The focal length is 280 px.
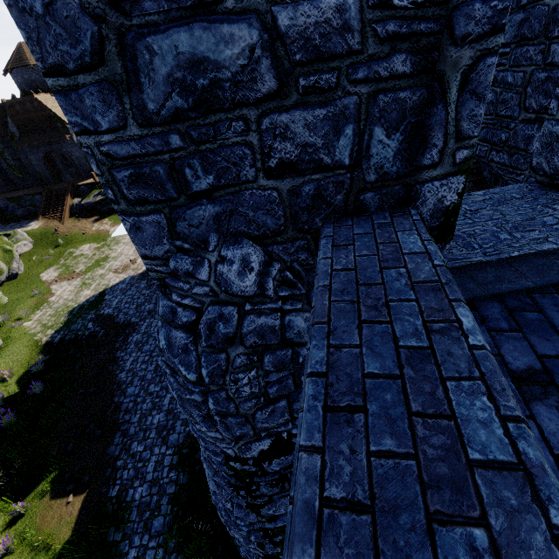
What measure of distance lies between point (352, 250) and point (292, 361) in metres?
1.89

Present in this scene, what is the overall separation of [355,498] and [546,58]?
9.14 meters

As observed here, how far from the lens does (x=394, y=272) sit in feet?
6.91

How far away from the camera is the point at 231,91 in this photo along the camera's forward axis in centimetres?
222

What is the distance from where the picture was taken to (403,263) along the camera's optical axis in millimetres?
2176

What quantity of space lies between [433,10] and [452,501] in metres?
3.01

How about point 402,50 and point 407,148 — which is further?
point 407,148

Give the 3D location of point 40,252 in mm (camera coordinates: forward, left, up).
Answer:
(27953, 23891, 2664)

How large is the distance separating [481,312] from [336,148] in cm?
227

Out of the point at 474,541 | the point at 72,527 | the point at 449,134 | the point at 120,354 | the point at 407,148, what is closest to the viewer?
the point at 474,541

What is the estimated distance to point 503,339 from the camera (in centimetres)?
268

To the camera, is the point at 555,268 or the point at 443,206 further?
the point at 555,268

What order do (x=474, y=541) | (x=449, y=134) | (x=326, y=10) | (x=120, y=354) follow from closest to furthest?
(x=474, y=541)
(x=326, y=10)
(x=449, y=134)
(x=120, y=354)

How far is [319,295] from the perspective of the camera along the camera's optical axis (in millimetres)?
2025

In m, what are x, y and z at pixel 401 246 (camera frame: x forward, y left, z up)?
(2.36, -1.03, 0.28)

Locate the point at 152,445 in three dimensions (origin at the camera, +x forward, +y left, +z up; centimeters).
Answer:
(1179, 536, -698)

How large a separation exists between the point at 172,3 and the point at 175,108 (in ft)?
2.03

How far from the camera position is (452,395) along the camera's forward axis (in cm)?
132

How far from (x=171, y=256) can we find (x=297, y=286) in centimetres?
145

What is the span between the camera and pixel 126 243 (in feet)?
90.7

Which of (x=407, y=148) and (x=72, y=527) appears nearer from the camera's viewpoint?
(x=407, y=148)

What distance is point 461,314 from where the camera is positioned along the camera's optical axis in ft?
5.55

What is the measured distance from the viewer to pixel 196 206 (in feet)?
8.98
